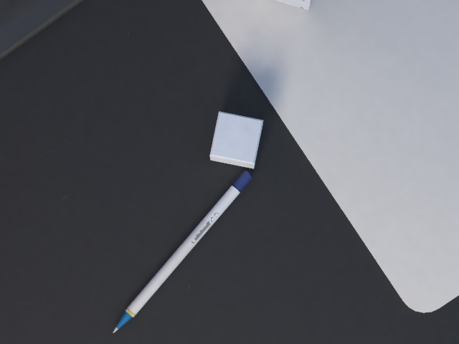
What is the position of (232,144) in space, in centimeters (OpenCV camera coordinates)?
(0.2, -1.7, 86.6)

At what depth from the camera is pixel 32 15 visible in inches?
35.22

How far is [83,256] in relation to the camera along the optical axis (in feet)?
2.912

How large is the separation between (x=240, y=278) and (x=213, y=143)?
0.089 meters

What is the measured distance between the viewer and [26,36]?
89.4 centimetres

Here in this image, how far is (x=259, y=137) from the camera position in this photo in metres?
0.866

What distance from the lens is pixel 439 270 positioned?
0.884m

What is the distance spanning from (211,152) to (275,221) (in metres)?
0.064

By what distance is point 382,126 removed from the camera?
893 millimetres

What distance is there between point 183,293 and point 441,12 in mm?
246

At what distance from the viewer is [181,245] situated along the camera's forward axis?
88.3cm

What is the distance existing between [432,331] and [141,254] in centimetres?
19.0

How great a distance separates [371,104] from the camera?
89.5 centimetres

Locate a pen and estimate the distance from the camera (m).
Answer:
[185,248], 0.881 m

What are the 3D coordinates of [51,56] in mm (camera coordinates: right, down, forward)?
(-115, -74, 900)
